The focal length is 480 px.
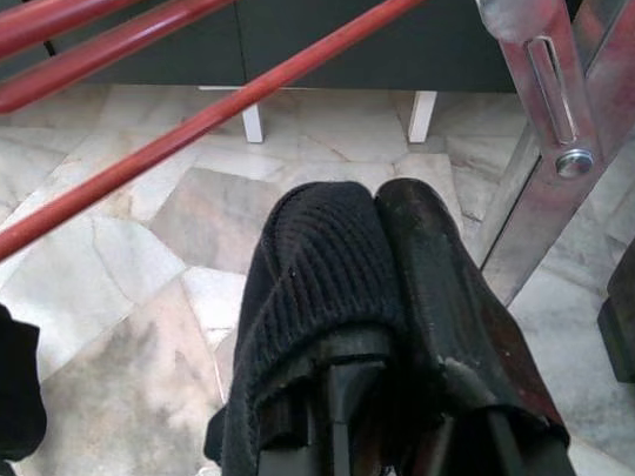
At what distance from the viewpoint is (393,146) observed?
1140mm

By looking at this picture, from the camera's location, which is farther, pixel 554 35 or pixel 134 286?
pixel 134 286

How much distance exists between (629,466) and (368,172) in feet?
2.35

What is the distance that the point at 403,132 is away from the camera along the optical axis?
1.17 meters

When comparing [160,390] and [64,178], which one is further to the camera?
[64,178]

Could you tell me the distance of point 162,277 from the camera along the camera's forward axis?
0.93m

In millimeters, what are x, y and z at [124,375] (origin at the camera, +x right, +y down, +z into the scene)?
(-338, 240, 820)

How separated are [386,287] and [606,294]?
1.01 m

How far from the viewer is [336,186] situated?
3.26 inches

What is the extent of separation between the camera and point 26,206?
3.409ft

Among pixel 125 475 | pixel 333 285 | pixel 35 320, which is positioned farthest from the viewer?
pixel 35 320

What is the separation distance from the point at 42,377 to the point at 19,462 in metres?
0.14

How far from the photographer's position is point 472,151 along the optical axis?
3.691ft

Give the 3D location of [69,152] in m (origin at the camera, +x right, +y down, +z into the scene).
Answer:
(-0.600, -0.209, 1.137)

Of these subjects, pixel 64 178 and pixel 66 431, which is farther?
pixel 64 178

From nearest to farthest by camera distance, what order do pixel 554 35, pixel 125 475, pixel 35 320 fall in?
pixel 554 35, pixel 125 475, pixel 35 320

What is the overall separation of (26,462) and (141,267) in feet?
1.25

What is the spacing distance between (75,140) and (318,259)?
1.27 m

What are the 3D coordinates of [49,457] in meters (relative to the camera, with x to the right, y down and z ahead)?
(-0.425, 0.350, 0.740)

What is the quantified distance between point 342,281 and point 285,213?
0.02 meters

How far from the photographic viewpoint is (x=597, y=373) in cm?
82.3

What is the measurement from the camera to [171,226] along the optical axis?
1.01 metres

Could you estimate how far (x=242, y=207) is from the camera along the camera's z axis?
1040mm
